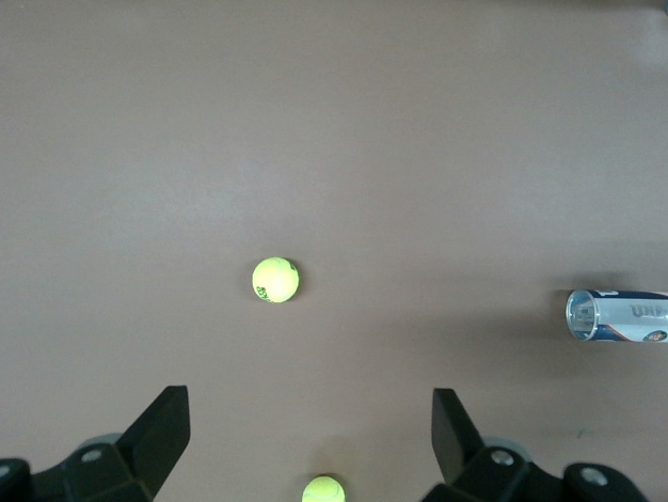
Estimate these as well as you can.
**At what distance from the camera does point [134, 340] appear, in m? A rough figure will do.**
0.66 metres.

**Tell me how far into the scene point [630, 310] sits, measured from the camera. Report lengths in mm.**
581 millimetres.

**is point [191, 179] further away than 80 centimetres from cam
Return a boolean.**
False

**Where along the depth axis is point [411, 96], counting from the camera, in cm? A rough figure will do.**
63 centimetres.

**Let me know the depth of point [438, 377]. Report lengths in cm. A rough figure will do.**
65 centimetres.

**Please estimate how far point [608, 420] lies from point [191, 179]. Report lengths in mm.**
765 millimetres.

